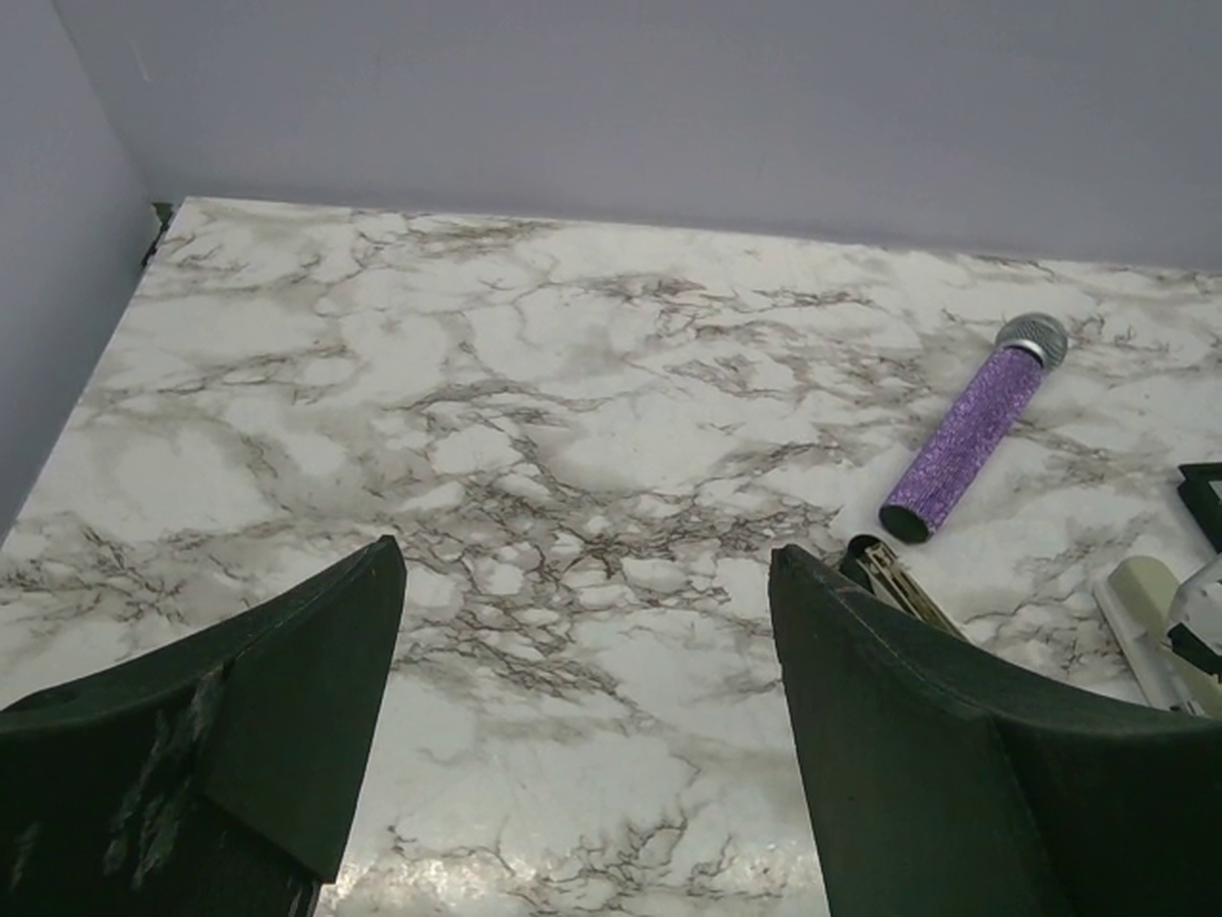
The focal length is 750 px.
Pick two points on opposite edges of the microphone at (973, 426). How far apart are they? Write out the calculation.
Physical size: about 3.8 cm
Edge pixels: (950, 409), (996, 444)
Size in pixels = sqrt((996 - 950)^2 + (444 - 409)^2) = 58 px
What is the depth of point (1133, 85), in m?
0.57
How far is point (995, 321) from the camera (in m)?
0.63
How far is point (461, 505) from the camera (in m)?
0.48
